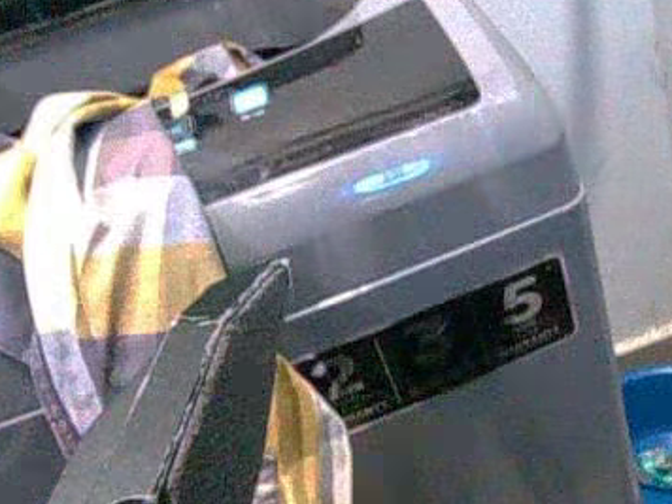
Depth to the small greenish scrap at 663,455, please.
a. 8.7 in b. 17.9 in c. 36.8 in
c
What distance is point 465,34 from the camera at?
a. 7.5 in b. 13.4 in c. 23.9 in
b
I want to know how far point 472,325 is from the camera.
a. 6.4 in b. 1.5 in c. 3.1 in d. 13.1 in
d
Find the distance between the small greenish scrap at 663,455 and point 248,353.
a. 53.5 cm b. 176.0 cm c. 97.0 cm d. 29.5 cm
c
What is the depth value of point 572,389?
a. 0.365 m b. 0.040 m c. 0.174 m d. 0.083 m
a
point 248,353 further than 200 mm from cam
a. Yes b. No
b
